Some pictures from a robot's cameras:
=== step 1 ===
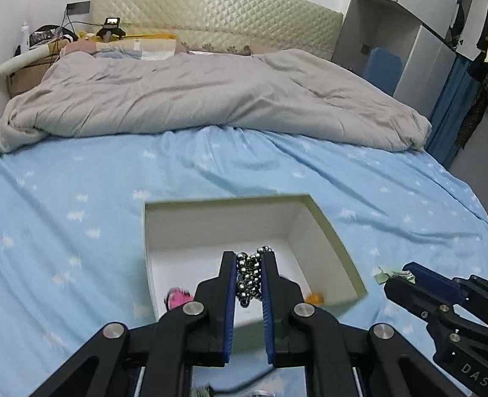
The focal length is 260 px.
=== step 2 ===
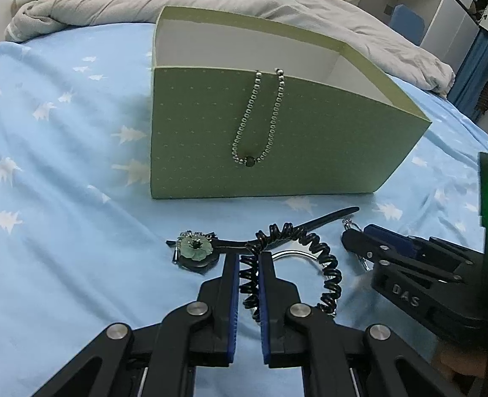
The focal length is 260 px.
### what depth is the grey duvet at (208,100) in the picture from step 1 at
Somewhere near 643mm.

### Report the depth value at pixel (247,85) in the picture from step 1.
I'd say 705mm.

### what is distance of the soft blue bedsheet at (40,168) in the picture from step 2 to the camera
177mm, roughly.

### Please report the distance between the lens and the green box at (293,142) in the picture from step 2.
Maybe 179mm.

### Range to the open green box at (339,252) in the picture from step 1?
Its depth is about 325mm.

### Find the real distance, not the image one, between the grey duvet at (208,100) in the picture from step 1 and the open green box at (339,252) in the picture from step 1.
Roughly 508mm.

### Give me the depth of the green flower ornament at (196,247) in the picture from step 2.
Roughly 165mm.

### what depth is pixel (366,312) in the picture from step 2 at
166mm.

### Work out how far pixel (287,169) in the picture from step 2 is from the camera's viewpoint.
It's roughly 200mm from the lens.

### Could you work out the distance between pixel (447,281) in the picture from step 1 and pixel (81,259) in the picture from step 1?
It's about 434mm.

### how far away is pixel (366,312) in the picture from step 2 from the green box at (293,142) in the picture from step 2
Somewhere around 138mm.

